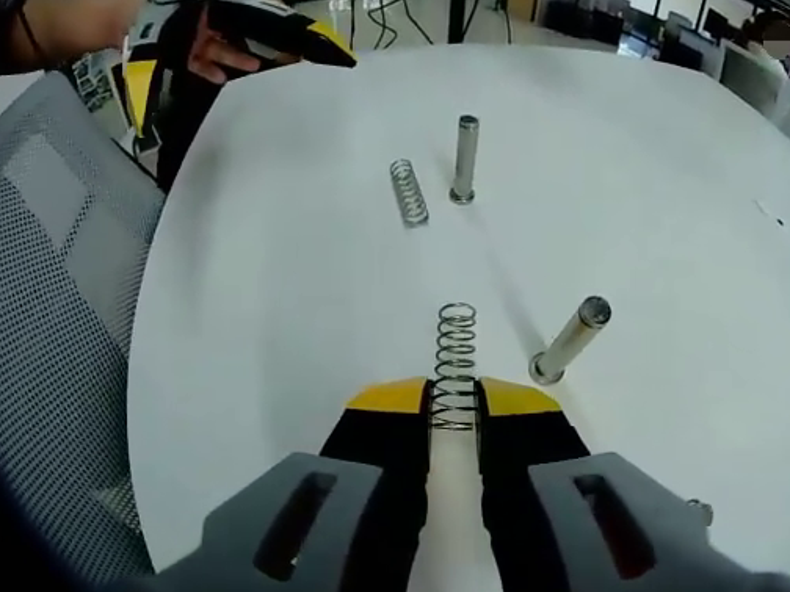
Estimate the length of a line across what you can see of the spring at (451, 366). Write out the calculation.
Physical size: about 1.8 cm
Opposite edges: (434, 366), (474, 366)
Size in pixels = 474 - 434 = 40 px
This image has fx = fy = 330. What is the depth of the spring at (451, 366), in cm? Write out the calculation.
Depth = focal length * physical size / size in pixels = 330 * 1.8 / 40 = 14.8 cm
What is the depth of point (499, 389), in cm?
10.0
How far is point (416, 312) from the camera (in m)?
0.164
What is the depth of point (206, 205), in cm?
21.3
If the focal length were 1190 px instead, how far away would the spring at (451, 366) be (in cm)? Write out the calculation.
Depth = focal length * physical size / size in pixels = 1190 * 1.8 / 40 = 53.5 cm
